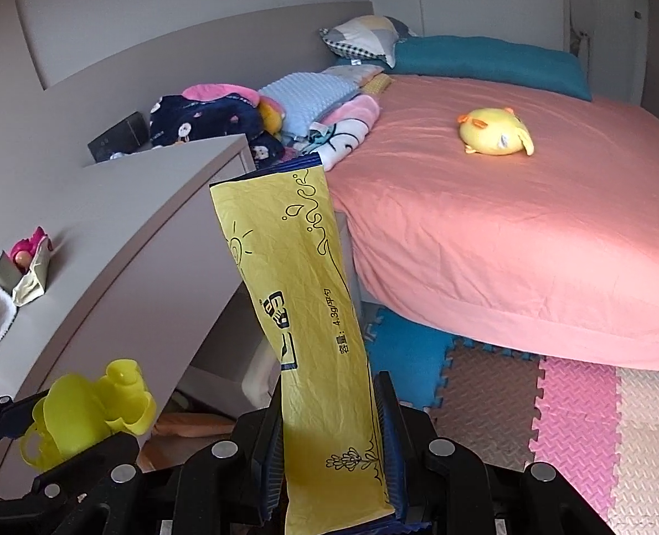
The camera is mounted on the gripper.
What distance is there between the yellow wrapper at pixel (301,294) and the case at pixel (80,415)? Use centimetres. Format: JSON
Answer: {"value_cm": 11.4}
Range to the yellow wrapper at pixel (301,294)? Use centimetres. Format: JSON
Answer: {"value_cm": 10.3}
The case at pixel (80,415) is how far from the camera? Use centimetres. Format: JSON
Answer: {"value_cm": 10.8}
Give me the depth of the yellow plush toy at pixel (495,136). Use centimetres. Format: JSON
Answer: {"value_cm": 78.7}
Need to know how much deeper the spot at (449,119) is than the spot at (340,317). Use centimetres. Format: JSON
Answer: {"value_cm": 94.2}
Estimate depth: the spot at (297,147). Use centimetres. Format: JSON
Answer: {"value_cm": 84.6}
